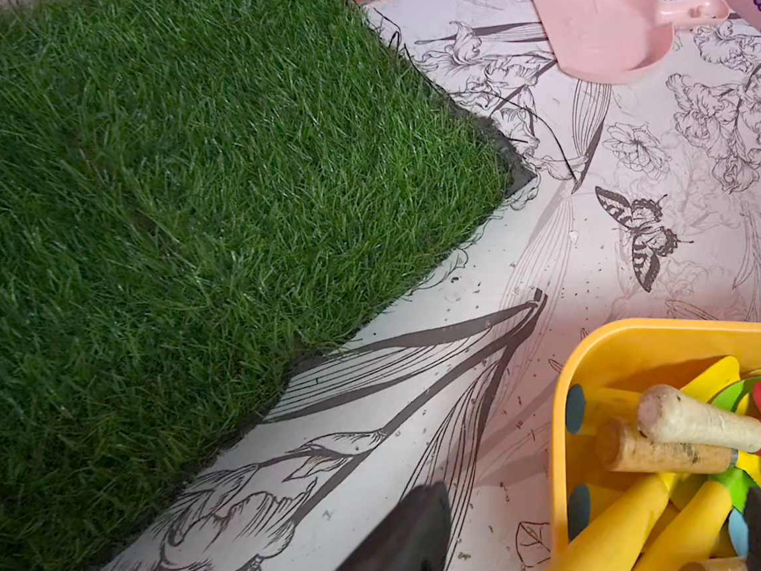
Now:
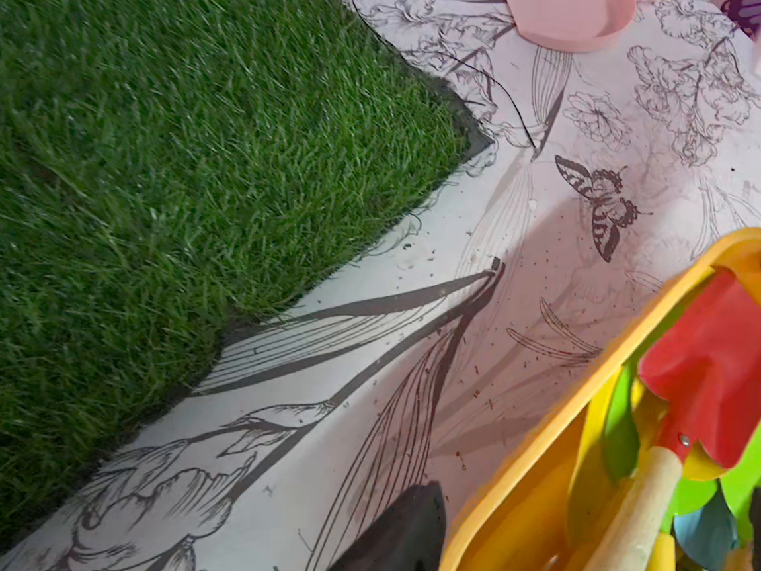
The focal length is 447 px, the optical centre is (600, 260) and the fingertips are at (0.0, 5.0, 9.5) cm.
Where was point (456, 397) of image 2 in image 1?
[500, 428]
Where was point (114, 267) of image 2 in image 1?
[199, 305]
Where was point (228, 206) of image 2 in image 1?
[296, 247]
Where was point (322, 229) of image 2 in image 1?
[378, 266]
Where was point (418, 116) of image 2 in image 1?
[465, 155]
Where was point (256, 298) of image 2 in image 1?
[319, 333]
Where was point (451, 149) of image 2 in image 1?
[495, 186]
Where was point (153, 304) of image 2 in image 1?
[231, 339]
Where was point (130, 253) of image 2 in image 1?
[213, 292]
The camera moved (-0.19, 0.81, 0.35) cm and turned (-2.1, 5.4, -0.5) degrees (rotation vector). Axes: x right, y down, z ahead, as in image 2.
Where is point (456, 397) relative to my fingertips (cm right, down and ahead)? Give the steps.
Match in image 1: (500, 428)
Lens distortion: small, but non-square pixels can throw off triangulation
Depth ≈ 24.5 cm
Right of the camera ≈ -7.9 cm
Down from the camera ≈ 7.1 cm
Offset = (right, down, depth) - fingertips = (-7.9, 7.1, 24.5) - (0.0, 5.0, 9.5) = (-7.9, 2.1, 15.0) cm
Would closing now pinch that exact spot? no
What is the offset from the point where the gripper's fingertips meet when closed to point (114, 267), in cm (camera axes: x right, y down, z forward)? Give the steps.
Match in image 1: (199, 305)
Lens distortion: small, but non-square pixels can throw off triangulation
Depth ≈ 18.6 cm
Right of the camera = (x - centre x) * depth / focal length = (114 - 600) * 18.6 / 447 = -20.2 cm
Down from the camera = (y - centre y) * depth / focal length = (267 - 260) * 18.6 / 447 = 0.3 cm
Offset = (right, down, depth) - fingertips = (-20.2, 0.3, 18.6) - (0.0, 5.0, 9.5) = (-20.2, -4.7, 9.1) cm
Would closing now pinch that exact spot? no
